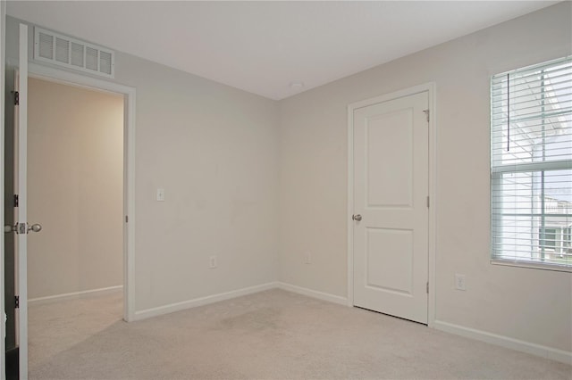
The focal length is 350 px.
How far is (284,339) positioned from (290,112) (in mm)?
2687

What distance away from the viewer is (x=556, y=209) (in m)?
2.36

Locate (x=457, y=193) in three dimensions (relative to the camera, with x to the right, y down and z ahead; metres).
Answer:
(1.38, 0.03, 2.80)

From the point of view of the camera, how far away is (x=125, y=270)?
122 inches

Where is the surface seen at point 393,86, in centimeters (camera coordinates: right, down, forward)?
(101, -98, 325)

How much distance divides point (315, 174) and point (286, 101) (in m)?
1.06

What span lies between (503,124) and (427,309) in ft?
5.28

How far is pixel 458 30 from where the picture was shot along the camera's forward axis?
8.83 ft

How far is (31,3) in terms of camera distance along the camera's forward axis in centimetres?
233

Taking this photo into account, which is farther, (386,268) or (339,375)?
(386,268)

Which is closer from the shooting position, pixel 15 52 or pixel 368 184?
pixel 15 52

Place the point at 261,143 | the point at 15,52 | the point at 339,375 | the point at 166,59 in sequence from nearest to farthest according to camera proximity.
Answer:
1. the point at 339,375
2. the point at 15,52
3. the point at 166,59
4. the point at 261,143

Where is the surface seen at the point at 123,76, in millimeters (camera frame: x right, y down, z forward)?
(-1453, -1021, 3104)

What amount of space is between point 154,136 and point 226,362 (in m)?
2.12

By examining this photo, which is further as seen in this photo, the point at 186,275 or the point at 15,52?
the point at 186,275

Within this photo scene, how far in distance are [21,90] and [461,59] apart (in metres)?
3.11

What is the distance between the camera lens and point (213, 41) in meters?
2.85

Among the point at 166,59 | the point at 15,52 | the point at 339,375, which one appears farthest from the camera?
the point at 166,59

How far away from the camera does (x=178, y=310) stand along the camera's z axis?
338 centimetres

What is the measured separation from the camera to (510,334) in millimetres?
2504

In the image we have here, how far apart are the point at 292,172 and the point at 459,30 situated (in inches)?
89.6

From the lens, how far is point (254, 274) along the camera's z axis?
413 centimetres

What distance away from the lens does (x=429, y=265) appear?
2.96m
